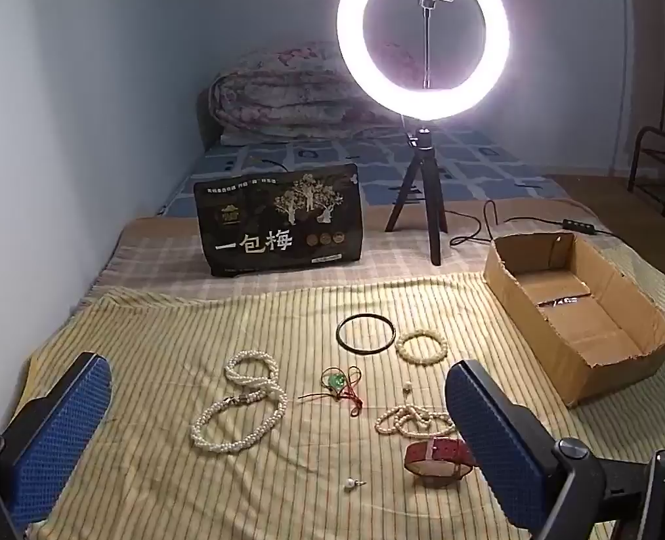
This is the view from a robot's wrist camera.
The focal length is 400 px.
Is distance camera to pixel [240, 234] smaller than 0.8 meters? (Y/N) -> Y.
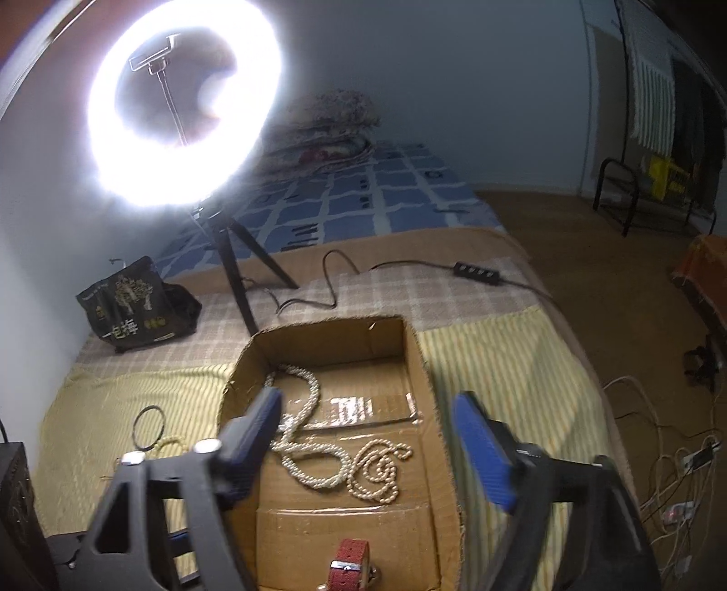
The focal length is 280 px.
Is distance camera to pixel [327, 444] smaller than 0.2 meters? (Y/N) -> N.
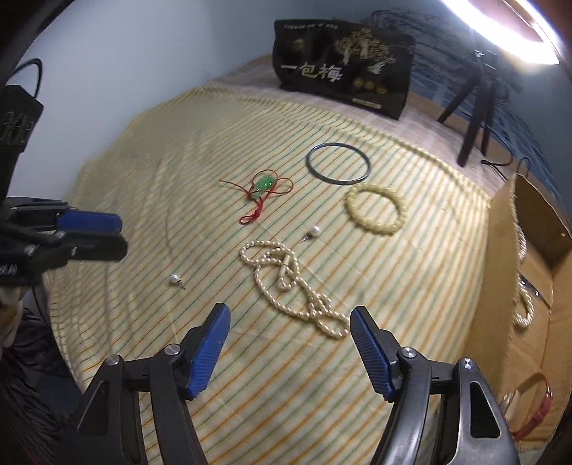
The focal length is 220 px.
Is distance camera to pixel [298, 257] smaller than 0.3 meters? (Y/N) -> Y.
